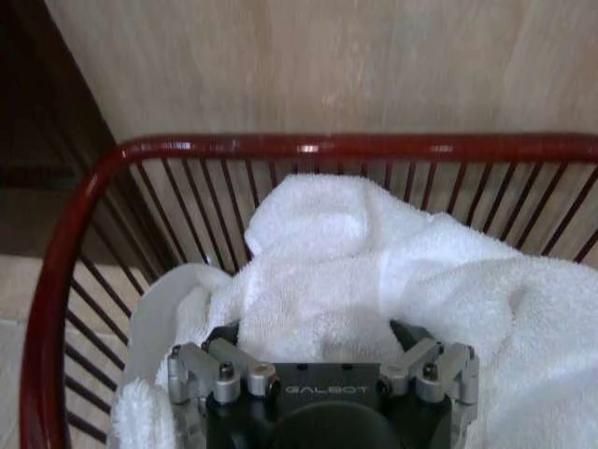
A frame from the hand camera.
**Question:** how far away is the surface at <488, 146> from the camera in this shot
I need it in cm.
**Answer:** It's 20.7 centimeters away.

